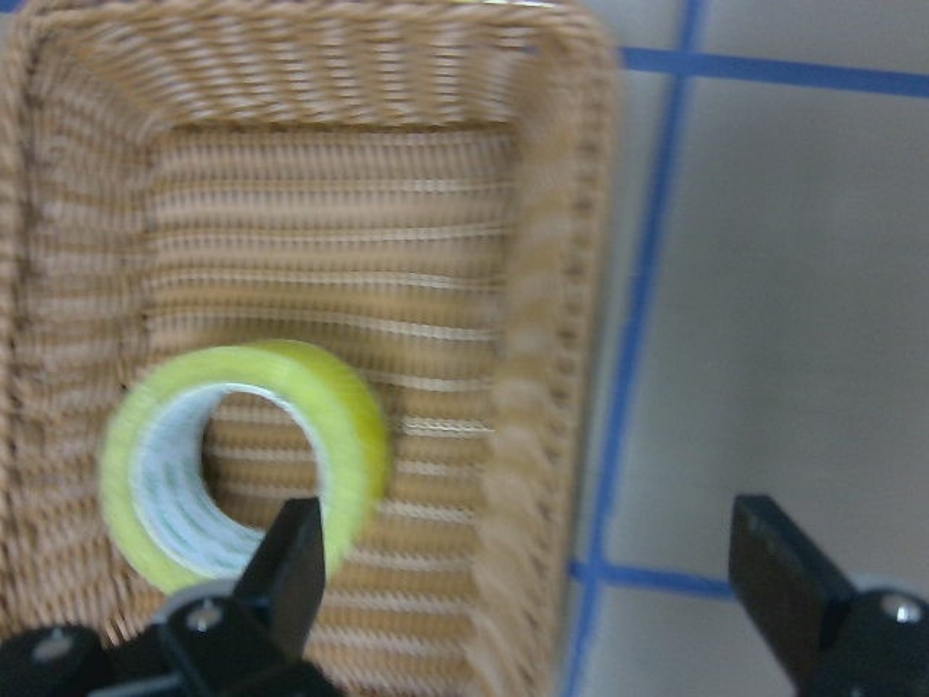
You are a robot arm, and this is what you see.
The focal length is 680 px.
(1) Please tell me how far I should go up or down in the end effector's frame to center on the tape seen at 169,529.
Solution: Down 6.0 cm
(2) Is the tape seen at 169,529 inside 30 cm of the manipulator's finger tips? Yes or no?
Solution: Yes
